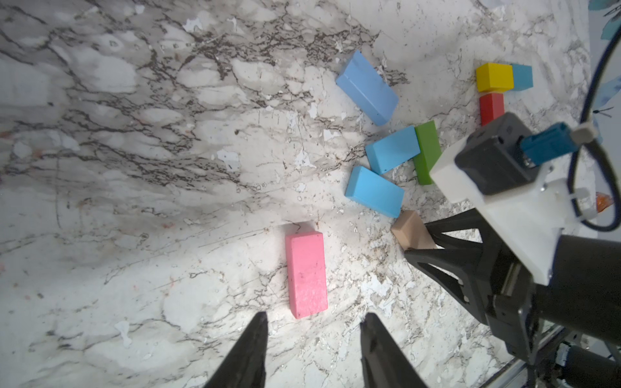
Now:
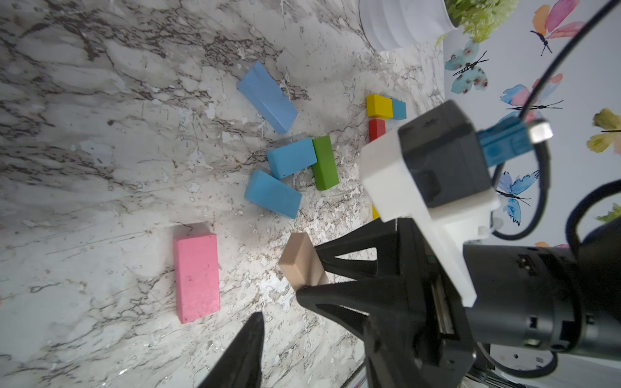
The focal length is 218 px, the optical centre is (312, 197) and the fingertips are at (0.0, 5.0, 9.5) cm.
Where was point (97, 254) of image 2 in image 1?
[230, 248]
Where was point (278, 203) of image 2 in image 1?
[378, 201]
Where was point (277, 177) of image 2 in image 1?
[378, 172]
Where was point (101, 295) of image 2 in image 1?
[234, 284]
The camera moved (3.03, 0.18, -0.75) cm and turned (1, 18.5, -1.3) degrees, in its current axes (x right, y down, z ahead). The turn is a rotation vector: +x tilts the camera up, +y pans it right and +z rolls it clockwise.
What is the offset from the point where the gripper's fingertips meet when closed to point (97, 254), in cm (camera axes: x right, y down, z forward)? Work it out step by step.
In image 1: (230, 248)
Lens distortion: small
Without the rotation = (230, 248) rotated by (-1, -18.5, 1.3) degrees = (132, 260)
Disparity in x = 132 - 97 = 35 px
Pixels from centre = 132 - 312 = -180 px
Depth = (focal length · move right - pixels from centre · move ahead) / disparity = (218 · 3.03 - (-180) · (-0.75)) / 35 = (660.54 - 135) / 35 = 525.54 / 35 = 15.0 cm
Right of the camera ≈ -14.9 cm
Down from the camera ≈ 3.7 cm
Offset = (right, down, depth) - fingertips = (-14.9, 3.7, 15.0) - (0.0, 5.0, 9.5) = (-14.9, -1.3, 5.5) cm
If I closed now, would that point be between the fingertips? no
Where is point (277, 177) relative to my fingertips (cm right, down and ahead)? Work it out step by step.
In image 1: (378, 172)
Lens distortion: small
Without the rotation = (378, 172) rotated by (-1, -18.5, 1.3) degrees = (306, 178)
Disparity in x = 306 - 277 = 29 px
Pixels from centre = 306 - 312 = -6 px
Depth = (focal length · move right - pixels from centre · move ahead) / disparity = (218 · 3.03 - (-6) · (-0.75)) / 29 = (660.54 - 4.5) / 29 = 656.04 / 29 = 22.6 cm
Right of the camera ≈ -3.7 cm
Down from the camera ≈ -1.9 cm
Offset = (right, down, depth) - fingertips = (-3.7, -1.9, 22.6) - (0.0, 5.0, 9.5) = (-3.7, -6.9, 13.1) cm
If I closed now, would that point be between the fingertips? no
